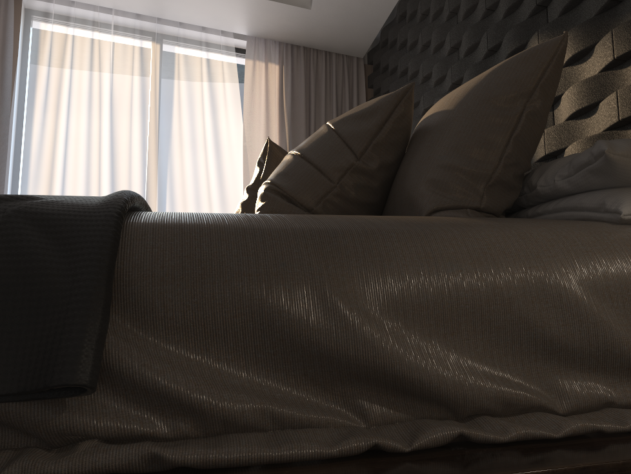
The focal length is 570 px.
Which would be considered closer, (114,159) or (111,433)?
(111,433)

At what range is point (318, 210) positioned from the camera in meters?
1.46

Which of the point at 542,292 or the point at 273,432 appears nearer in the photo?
the point at 273,432

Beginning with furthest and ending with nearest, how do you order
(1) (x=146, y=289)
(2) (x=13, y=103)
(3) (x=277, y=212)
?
(2) (x=13, y=103), (3) (x=277, y=212), (1) (x=146, y=289)

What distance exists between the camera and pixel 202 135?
4.16m

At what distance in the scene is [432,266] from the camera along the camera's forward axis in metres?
0.81

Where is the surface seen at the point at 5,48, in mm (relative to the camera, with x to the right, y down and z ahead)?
(-1925, -1180, 3797)

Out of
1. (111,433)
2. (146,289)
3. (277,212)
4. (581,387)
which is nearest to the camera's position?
(111,433)

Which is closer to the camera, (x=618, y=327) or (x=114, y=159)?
(x=618, y=327)

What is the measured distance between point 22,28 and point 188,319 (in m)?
3.84

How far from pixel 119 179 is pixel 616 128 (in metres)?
3.14

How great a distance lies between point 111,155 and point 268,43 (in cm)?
143

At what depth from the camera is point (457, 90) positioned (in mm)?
1424

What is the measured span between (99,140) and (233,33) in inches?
51.1

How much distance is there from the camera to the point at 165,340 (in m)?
0.73

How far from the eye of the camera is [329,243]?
809 millimetres

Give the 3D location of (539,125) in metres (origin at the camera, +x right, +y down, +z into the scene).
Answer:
(0.55, -0.28, 1.35)

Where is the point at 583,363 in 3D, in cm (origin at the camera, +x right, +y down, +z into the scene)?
(40, 19, 81)

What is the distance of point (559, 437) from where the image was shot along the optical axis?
2.34 ft

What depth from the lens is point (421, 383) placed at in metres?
0.74

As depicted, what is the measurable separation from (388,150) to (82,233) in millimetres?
914

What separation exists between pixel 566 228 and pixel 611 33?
42.9 inches

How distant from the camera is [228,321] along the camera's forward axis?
0.74 metres
